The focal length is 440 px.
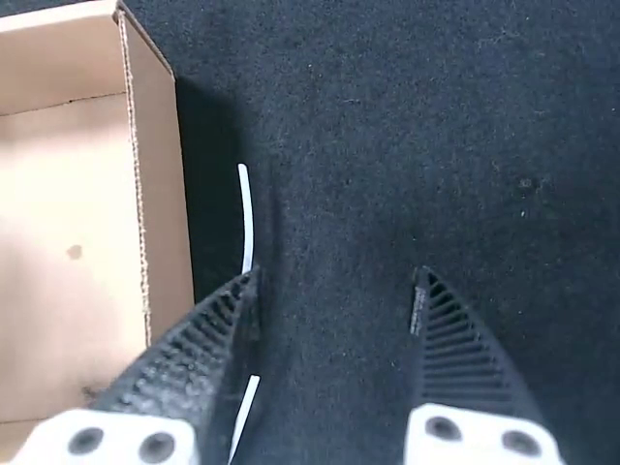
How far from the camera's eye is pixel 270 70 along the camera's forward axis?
0.193 metres

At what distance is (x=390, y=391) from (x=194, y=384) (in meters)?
0.101

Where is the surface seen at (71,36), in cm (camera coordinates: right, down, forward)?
(-8.0, -6.6, 15.2)

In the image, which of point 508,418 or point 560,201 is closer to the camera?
point 508,418

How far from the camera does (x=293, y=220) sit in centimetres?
18.2

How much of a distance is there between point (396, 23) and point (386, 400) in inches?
6.11

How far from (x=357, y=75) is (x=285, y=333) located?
0.369 ft

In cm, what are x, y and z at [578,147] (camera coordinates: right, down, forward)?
(10.8, -3.1, 17.4)

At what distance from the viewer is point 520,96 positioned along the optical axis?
0.179 m

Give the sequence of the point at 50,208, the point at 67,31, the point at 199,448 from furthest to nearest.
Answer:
the point at 50,208
the point at 67,31
the point at 199,448

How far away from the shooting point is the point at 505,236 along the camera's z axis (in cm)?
17.1

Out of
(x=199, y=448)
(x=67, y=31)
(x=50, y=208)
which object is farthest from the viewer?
(x=50, y=208)

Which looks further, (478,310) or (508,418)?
(478,310)

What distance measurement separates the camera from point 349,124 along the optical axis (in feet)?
0.608

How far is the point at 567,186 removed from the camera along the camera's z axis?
172mm

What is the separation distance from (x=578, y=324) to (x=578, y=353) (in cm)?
1.1

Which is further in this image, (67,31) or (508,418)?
(67,31)

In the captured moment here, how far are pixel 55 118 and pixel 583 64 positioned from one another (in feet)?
0.745

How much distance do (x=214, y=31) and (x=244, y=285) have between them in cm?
13.3

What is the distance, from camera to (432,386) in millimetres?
89

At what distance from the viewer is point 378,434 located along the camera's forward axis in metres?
0.166

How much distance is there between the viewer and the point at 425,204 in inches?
6.95

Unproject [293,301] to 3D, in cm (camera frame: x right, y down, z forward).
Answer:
(-0.5, 3.0, 17.7)
